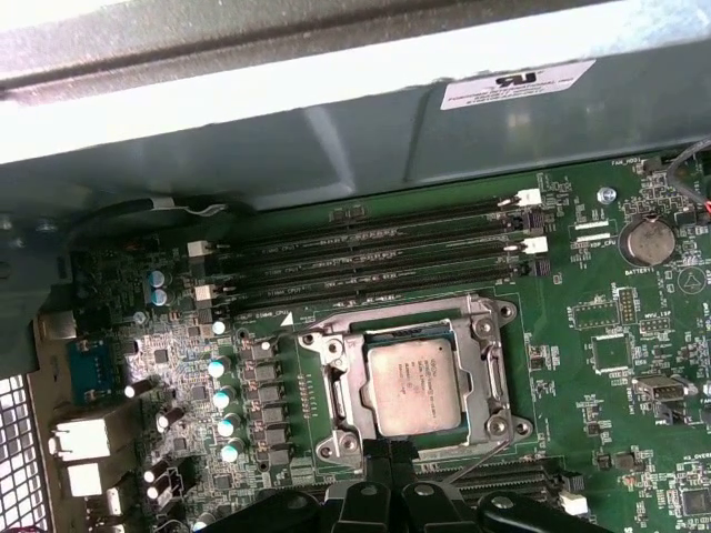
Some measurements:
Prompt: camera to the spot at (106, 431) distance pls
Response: Around 19.1 cm.

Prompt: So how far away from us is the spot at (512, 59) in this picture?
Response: Around 5.9 cm.

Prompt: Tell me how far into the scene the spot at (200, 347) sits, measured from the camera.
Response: Around 21.6 cm.

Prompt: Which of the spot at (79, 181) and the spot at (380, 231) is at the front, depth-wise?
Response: The spot at (79, 181).

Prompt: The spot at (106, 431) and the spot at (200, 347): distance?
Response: Around 5.3 cm.

